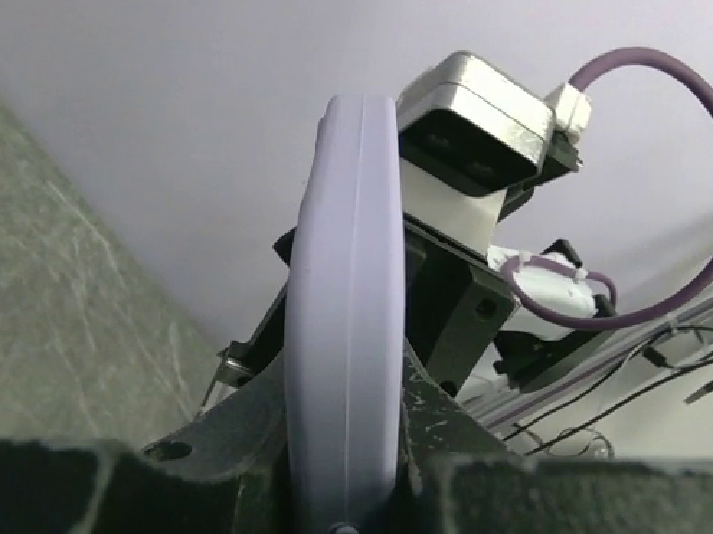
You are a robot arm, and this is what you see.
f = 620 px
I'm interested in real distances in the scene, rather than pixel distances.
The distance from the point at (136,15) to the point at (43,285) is 33.8 centimeters.
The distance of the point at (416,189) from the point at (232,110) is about 59.6 centimeters.
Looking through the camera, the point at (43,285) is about 62.9 centimeters away.
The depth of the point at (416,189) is 22.7 centimeters.
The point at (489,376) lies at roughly 56.7 centimeters from the camera.
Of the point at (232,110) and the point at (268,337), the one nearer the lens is the point at (268,337).
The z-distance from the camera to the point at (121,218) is 82.3 centimeters.
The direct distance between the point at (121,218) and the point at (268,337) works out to 64.7 centimeters.
